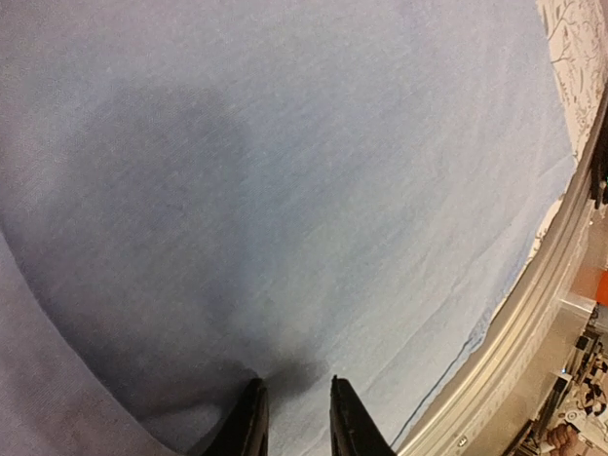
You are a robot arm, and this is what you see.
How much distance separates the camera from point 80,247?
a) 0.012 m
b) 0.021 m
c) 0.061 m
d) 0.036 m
c) 0.061 m
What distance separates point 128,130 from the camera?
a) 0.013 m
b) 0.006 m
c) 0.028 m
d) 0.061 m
d) 0.061 m
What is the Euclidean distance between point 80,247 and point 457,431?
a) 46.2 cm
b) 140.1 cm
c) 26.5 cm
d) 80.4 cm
c) 26.5 cm
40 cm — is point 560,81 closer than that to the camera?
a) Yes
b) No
a) Yes
